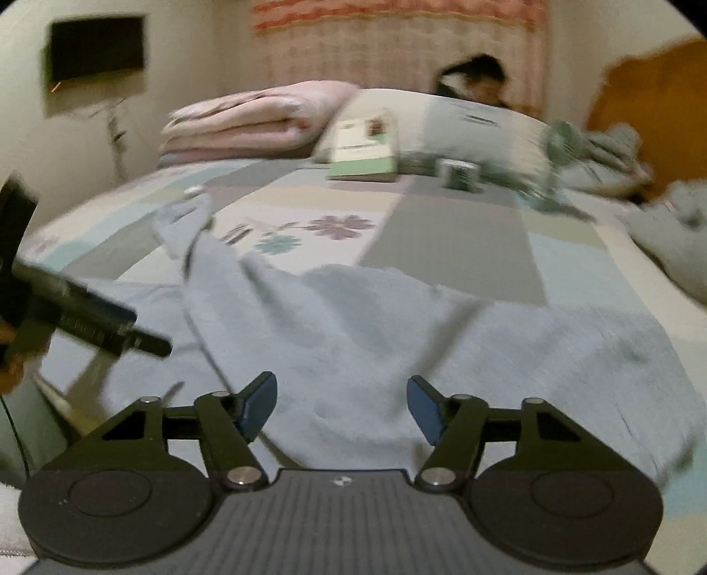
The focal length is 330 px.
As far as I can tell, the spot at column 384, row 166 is 0.742 meters from the camera.
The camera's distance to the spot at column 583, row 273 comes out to 0.375 meters.
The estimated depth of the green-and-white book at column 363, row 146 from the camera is 0.785 meters.
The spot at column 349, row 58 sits 2.041 meters from the camera.
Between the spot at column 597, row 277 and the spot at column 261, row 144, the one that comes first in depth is the spot at column 597, row 277.
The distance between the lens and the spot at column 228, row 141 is 1.121 meters.
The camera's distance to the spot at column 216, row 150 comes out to 1.170 meters.
